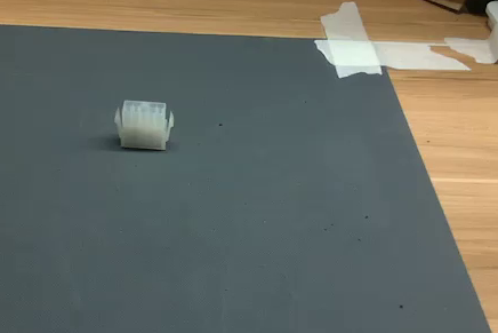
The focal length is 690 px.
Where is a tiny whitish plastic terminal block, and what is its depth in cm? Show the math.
Pixel: (143, 124)
Endpoints: (115, 123), (171, 126)
Apparent size = sqrt((171 - 115)**2 + (126 - 123)**2) = 56 px
Real size ~ 3.0 cm
Distance = focal length * real size / apparent size = 690 * 3.0 / 56 = 37.0 cm
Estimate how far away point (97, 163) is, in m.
0.364
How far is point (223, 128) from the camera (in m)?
0.394
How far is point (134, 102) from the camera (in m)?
0.372
